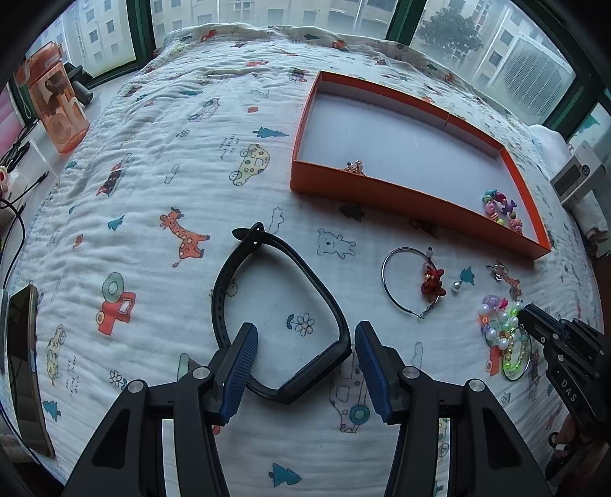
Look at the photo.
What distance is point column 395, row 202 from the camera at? The camera is 0.161 meters from point column 395, row 202.
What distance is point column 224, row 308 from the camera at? The camera is 0.131 meters from point column 224, row 308.
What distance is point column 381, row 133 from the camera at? The camera is 0.216 meters from point column 381, row 133.
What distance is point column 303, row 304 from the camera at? The camera is 0.138 meters from point column 303, row 304.
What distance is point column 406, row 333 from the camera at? The camera is 0.138 meters from point column 406, row 333.
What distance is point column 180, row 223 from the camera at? The camera is 0.149 meters from point column 180, row 223.
